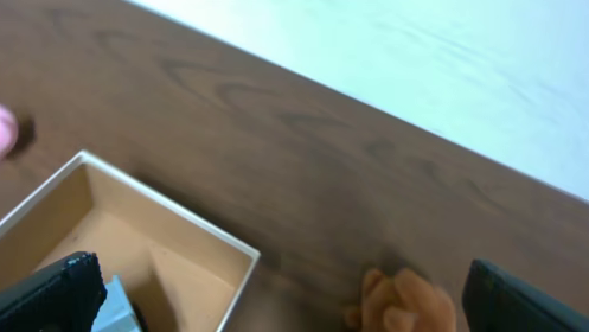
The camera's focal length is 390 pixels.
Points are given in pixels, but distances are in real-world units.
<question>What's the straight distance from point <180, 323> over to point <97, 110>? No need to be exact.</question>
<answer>11 inches.</answer>
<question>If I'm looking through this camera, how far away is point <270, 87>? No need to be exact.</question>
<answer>24 inches.</answer>
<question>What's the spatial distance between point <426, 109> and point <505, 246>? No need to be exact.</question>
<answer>9 inches.</answer>
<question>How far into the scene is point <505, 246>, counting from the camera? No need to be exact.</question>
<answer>22 inches.</answer>
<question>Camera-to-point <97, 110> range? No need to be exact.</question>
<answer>19 inches.</answer>
